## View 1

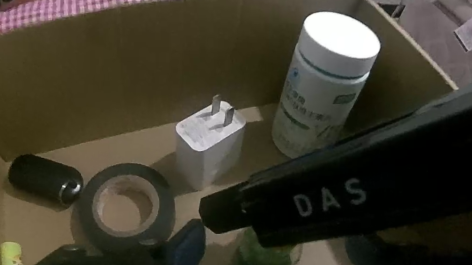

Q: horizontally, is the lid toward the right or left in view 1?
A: right
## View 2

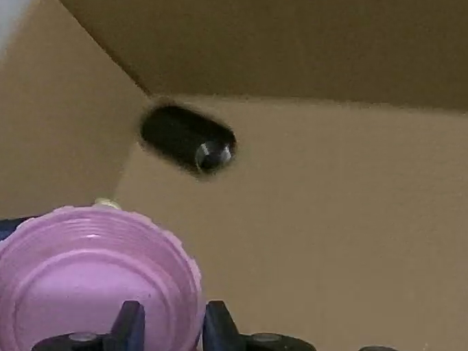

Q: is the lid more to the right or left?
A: left
